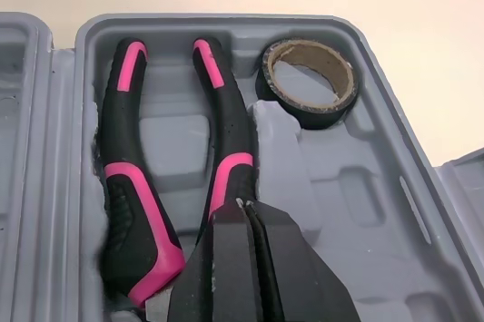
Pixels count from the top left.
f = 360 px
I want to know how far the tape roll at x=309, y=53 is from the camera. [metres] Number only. 0.152
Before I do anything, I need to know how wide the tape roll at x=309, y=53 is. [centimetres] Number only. 4.1
